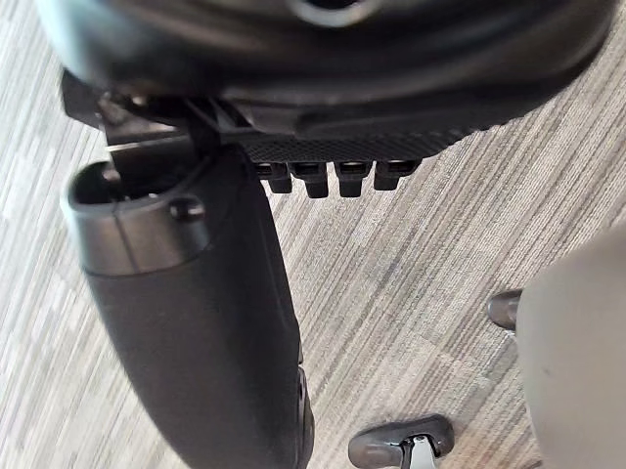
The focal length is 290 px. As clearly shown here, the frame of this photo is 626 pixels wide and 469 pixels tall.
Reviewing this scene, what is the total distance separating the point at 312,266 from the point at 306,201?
14.2 centimetres

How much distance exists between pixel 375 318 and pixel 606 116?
53.7 centimetres

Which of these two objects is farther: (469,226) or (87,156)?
(87,156)

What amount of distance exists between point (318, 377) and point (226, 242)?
0.640 m

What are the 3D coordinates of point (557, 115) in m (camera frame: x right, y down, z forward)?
(0.417, -0.216, 0.516)

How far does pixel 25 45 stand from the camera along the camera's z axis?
3.337 ft

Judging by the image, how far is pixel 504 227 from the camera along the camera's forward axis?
0.530 m

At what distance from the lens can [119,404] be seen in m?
0.770

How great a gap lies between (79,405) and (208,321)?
1.111 m

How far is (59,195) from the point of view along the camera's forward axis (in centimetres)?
89.6

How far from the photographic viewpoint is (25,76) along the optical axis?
1000mm

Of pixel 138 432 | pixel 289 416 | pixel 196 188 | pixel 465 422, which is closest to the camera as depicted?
pixel 196 188

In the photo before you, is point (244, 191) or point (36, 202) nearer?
point (244, 191)

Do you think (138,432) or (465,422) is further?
(138,432)

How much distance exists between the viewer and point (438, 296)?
555mm

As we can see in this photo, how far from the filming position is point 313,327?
0.626 metres

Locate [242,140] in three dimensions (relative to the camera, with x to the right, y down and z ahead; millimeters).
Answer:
(-17, -21, 63)

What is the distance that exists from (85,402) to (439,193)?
1065mm

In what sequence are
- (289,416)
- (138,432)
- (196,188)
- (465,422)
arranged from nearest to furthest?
(196,188) → (289,416) → (465,422) → (138,432)

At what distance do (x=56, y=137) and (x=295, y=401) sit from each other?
1233mm

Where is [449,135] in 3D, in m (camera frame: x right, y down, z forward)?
(0.029, -0.023, 0.066)

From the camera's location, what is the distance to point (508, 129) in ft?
1.760

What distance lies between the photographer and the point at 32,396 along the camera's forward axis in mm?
889
